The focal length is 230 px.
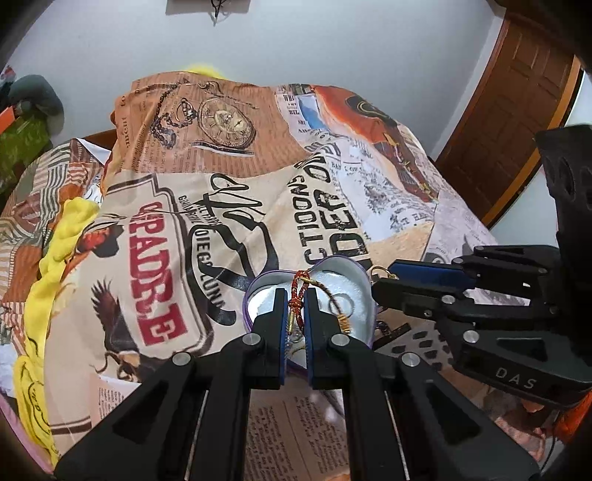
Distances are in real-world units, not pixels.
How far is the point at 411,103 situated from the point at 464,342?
1.904 meters

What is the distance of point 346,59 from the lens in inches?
40.25

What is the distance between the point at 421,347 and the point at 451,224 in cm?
21.5

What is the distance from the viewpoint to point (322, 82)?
113.7 cm

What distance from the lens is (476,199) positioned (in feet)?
4.786

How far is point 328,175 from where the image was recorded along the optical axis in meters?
0.299

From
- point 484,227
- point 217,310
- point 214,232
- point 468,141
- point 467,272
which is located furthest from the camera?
point 468,141

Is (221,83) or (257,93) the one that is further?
(257,93)

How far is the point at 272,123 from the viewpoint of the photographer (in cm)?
48.0

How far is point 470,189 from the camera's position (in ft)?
4.933

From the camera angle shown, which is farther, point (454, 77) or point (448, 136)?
point (448, 136)

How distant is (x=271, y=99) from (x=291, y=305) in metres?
0.604

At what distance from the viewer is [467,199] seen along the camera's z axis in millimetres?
1545

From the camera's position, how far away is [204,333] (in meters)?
0.158

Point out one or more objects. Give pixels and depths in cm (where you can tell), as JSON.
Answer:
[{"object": "heart-shaped tin", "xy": [357, 270], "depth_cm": 18.2}, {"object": "red-and-gold braided cord bracelet", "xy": [296, 296]}, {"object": "bedspread", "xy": [155, 266], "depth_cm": 15.9}]

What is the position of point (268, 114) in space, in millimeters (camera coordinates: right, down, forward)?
(-69, -300, 491)

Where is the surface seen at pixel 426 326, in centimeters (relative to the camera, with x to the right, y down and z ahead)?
(10.6, 7.2, 15.4)
